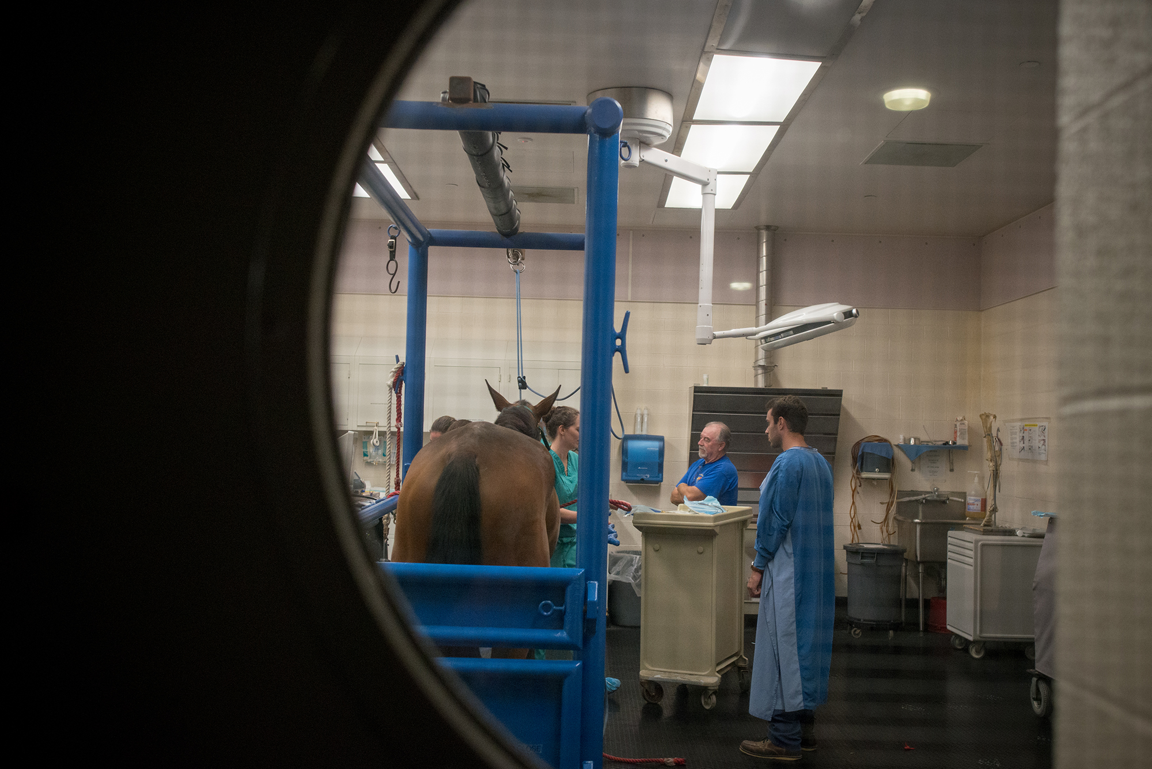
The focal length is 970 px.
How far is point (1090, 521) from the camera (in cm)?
202.7
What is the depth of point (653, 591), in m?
5.649
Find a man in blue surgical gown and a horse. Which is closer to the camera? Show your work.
Man in blue surgical gown: pixel (791, 588), depth ≈ 496.5 cm
Horse: pixel (481, 495), depth ≈ 382.3 cm
Comparison: 382.3 < 496.5
Answer: horse
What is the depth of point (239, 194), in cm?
191.8
